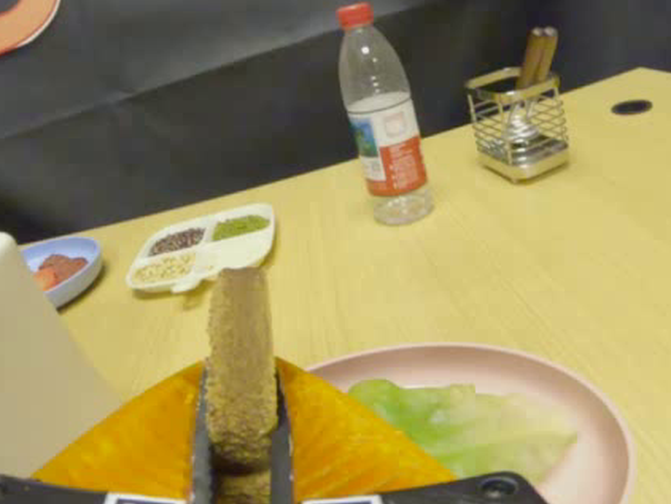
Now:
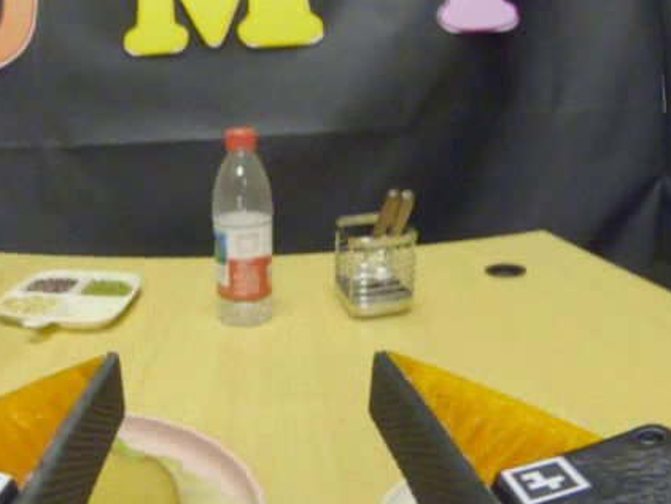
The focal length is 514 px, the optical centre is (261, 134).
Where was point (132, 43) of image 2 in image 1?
out of view
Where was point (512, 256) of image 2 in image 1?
[631, 93]
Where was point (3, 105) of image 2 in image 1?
[52, 74]
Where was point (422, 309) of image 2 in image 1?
[580, 158]
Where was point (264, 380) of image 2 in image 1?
[476, 268]
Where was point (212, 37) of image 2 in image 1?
out of view
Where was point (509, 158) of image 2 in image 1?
[581, 13]
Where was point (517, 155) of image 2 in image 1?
[588, 9]
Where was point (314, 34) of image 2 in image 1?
out of view
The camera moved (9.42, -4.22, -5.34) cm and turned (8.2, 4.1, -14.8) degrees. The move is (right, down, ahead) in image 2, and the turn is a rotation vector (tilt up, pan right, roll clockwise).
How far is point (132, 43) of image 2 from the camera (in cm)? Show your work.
In image 1: out of view, so can't triangulate
Depth by eye ~ 90.2 cm
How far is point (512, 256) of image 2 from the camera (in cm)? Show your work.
In image 1: (631, 93)
Lens distortion: too large to triangulate
Depth by eye ~ 65.7 cm
